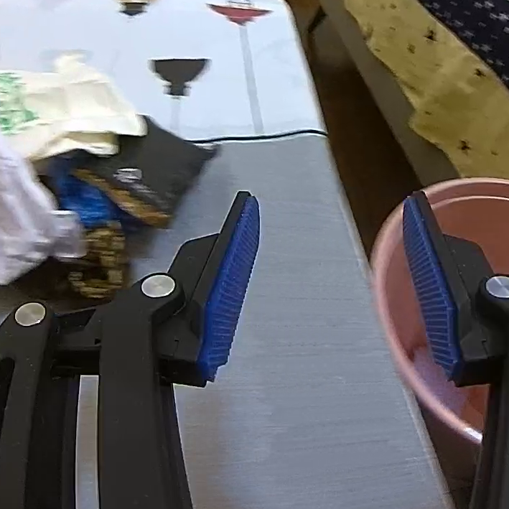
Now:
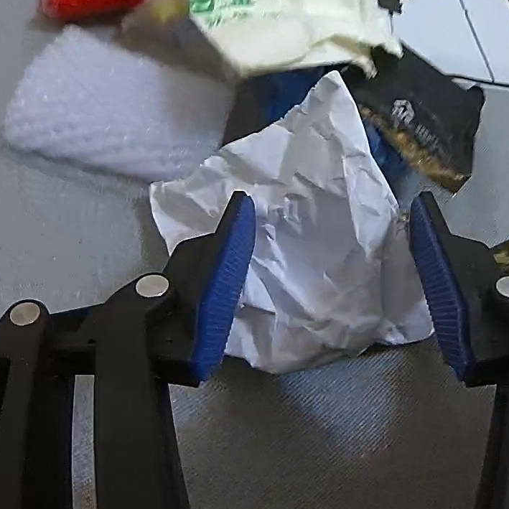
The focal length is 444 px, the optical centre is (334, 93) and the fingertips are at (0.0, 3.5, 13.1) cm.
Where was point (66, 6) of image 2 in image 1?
out of view
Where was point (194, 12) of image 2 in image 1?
out of view
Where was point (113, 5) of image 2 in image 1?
out of view
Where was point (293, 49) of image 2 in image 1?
[38, 148]
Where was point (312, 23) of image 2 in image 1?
[57, 126]
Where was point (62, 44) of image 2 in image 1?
out of view
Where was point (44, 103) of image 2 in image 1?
out of view
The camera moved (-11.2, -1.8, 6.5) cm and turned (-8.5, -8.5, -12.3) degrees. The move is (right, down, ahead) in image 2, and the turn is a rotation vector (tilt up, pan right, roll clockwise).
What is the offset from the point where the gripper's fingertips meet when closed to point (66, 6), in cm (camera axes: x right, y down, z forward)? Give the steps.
In image 1: out of view, so can't triangulate
Estimated depth ≈ 19.2 cm
Right of the camera ≈ -13.6 cm
Down from the camera ≈ -4.4 cm
From the fingertips = (right, down, depth) − fingertips = (-13.6, -4.4, 19.2) − (0.0, 3.5, 13.1) = (-13.6, -7.9, 6.1) cm
Between the fingers? no
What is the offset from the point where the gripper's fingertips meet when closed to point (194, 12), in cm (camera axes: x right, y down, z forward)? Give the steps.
In image 1: out of view, so can't triangulate
Estimated depth ≈ 17.7 cm
Right of the camera ≈ -5.8 cm
Down from the camera ≈ -3.4 cm
From the fingertips = (right, down, depth) − fingertips = (-5.8, -3.4, 17.7) − (0.0, 3.5, 13.1) = (-5.8, -6.9, 4.6) cm
Between the fingers? no
